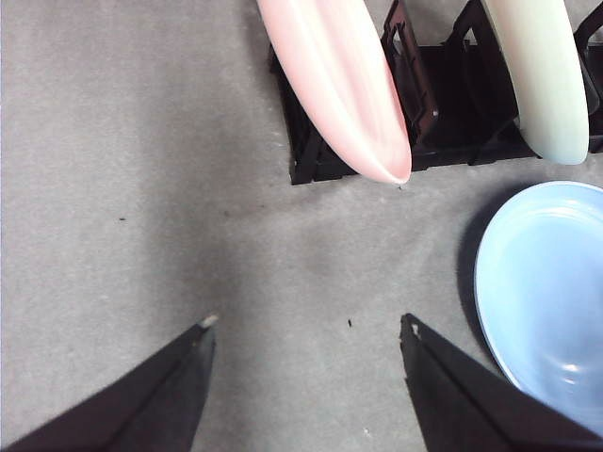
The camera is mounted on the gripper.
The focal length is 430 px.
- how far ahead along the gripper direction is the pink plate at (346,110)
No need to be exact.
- 12 cm
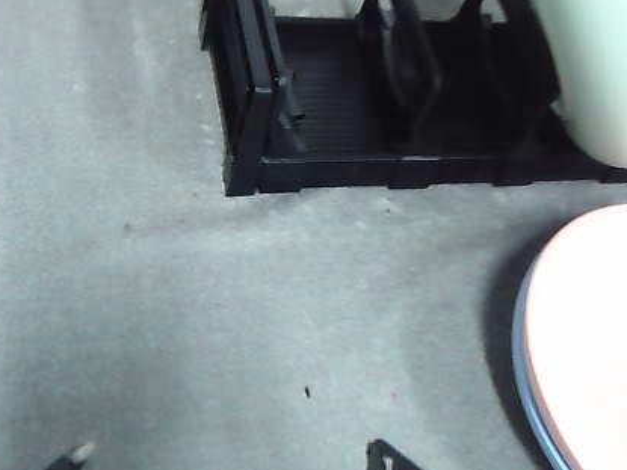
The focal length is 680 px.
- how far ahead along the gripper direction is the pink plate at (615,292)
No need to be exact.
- 25 cm
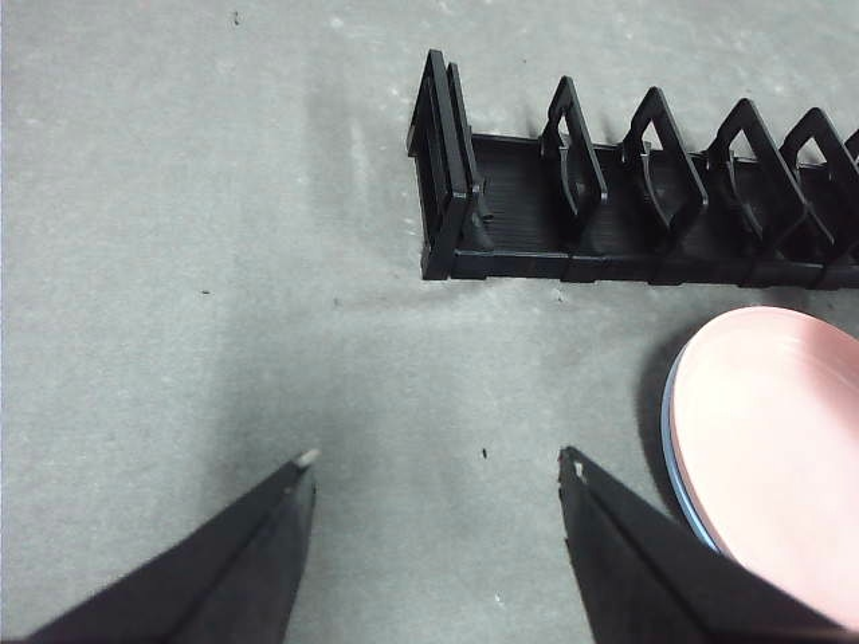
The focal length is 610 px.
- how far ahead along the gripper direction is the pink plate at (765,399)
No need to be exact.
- 24 cm
